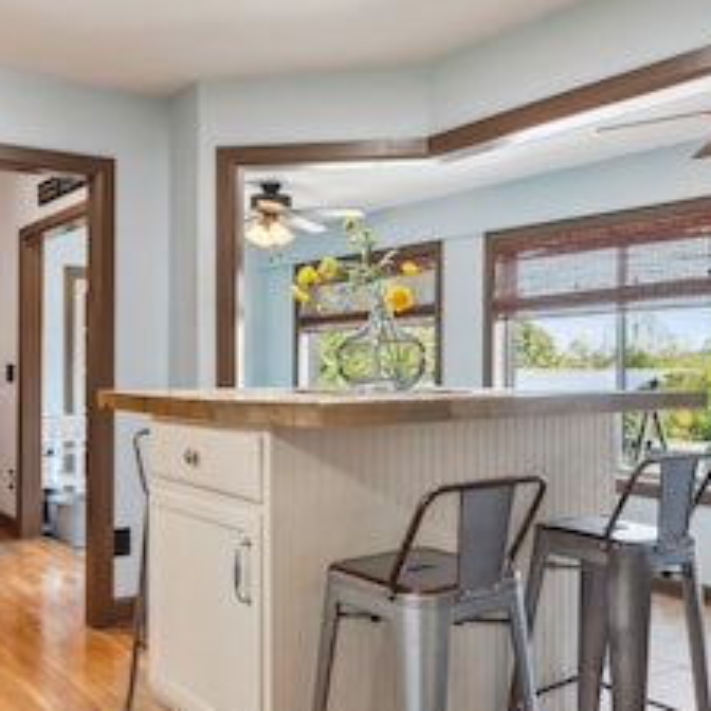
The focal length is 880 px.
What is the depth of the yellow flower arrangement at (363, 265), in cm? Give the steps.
Endpoints: (294, 268), (420, 268)
Physical size ~ 37.2 cm
Size in the image = 420 - 294 = 126 px
Depth = focal length * physical size / size in the image = 880 * 37.2 / 126 = 259.8 cm
